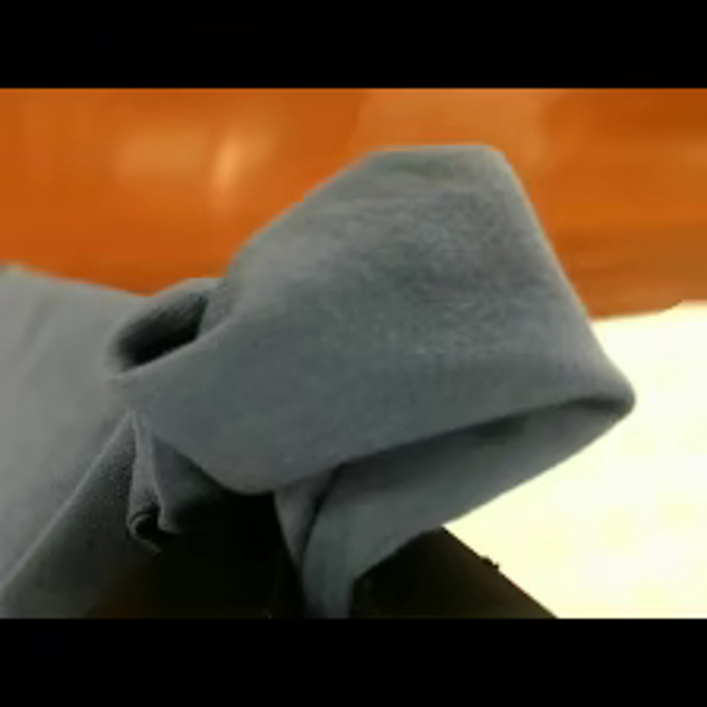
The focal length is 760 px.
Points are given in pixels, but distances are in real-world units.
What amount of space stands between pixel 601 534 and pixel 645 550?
0.05 m

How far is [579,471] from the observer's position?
76.7 cm

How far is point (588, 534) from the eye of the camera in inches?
28.76

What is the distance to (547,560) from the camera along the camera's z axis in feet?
2.32

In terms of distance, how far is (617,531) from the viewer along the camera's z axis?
741 mm

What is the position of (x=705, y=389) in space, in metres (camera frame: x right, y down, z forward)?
(0.432, 0.028, 0.871)

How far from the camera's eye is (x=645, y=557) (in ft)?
2.40

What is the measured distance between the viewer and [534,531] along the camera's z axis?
0.72m

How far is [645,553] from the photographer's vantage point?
73.4 centimetres

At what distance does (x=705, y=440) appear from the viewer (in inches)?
32.69

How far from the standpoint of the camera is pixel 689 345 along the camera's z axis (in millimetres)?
905

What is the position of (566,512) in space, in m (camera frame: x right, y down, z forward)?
(0.231, 0.144, 0.739)

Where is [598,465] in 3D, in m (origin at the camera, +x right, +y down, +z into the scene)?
(0.275, 0.103, 0.778)
